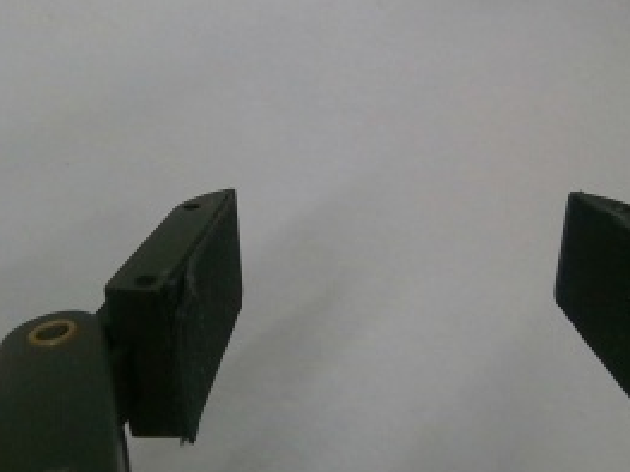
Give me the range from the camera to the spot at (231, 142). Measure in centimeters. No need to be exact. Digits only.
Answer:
18
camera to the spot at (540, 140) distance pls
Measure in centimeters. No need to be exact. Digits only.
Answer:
22
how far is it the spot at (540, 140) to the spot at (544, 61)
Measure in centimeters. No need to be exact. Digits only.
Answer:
5
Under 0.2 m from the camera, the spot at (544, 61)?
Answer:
no
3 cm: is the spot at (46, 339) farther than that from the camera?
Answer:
yes
